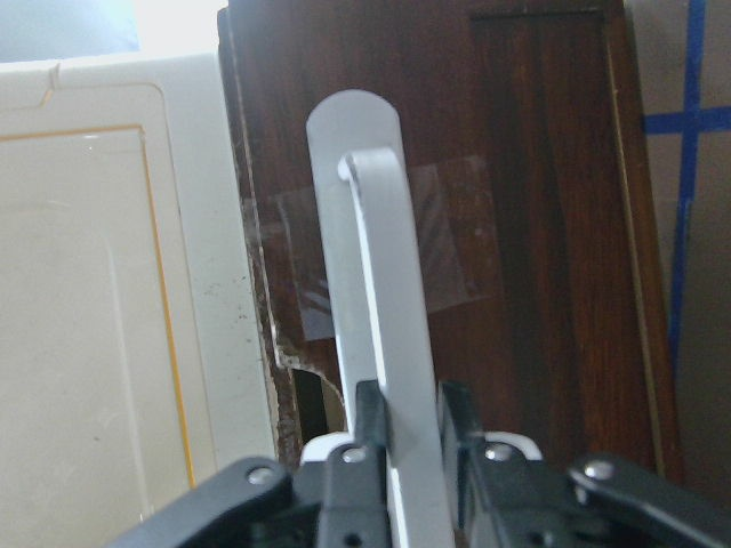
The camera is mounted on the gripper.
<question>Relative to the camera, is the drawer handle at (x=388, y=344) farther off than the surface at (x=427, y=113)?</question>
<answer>no</answer>
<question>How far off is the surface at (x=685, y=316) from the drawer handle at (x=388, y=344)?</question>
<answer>roughly 18.9 cm</answer>
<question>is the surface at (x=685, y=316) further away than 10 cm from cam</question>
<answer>yes</answer>
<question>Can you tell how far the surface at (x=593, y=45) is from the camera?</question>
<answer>roughly 27.1 cm</answer>
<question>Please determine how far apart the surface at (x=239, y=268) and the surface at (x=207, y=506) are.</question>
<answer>roughly 17.8 cm</answer>
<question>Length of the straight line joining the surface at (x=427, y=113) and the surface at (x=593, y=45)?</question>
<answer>roughly 10.2 cm</answer>
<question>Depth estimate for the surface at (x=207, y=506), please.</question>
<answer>roughly 9.4 cm</answer>
